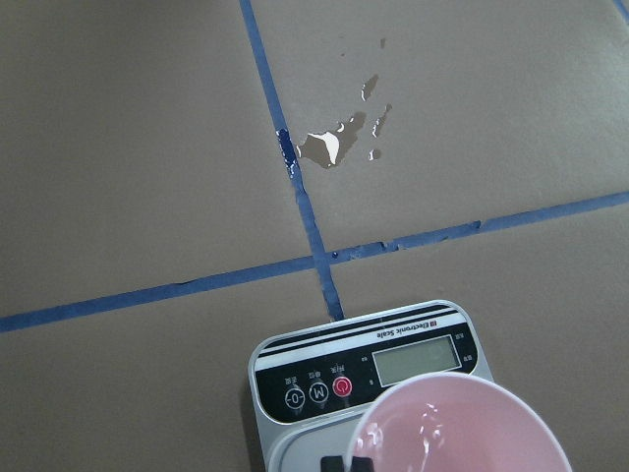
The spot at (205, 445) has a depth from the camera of 275mm.
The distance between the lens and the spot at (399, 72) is 409mm.
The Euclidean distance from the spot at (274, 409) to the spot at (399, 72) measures 302mm.
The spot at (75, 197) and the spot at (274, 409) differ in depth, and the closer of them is the spot at (274, 409).
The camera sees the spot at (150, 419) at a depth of 277mm.
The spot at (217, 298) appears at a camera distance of 311mm.
